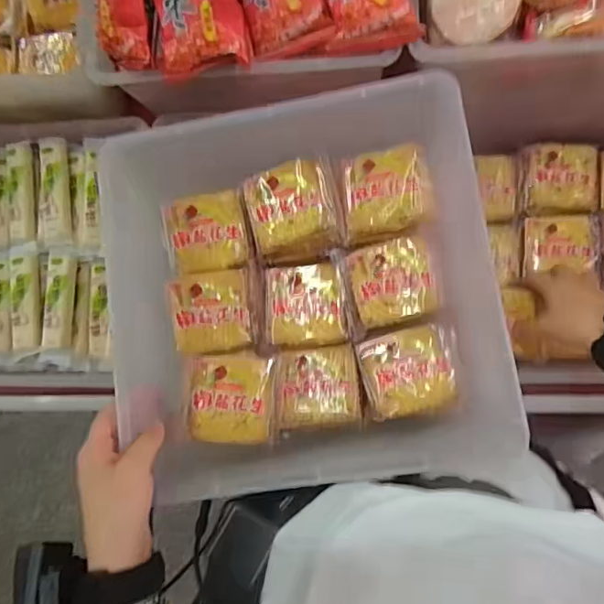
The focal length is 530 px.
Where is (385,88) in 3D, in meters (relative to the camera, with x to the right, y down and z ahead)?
(0.066, -0.167, 0.415)

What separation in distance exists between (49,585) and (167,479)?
0.421 feet

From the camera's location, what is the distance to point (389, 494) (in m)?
0.385

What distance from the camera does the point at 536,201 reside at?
23.59 inches

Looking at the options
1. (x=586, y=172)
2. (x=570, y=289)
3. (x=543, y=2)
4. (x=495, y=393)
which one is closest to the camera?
(x=495, y=393)

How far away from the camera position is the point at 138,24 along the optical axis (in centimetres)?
46.9

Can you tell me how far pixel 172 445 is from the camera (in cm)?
46.2

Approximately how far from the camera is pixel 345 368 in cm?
47.0

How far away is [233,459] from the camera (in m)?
0.478

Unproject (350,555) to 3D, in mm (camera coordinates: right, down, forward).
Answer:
(31, 159, 329)

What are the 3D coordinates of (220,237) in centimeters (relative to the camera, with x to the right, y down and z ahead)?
(-7.6, -5.9, 48.8)

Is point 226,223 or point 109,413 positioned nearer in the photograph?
point 109,413

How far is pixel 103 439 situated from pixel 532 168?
527 millimetres

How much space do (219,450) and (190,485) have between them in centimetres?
3.8

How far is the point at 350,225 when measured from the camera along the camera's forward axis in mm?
475

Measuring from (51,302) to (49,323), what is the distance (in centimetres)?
2.4

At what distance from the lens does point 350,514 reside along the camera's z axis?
14.95 inches

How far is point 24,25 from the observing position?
567mm

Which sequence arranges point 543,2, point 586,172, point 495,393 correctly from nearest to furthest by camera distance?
point 495,393 → point 543,2 → point 586,172

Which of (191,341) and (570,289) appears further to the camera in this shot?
(570,289)

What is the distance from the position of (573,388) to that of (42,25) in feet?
2.633

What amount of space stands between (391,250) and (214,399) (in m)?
0.200

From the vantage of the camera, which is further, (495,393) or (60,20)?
(60,20)
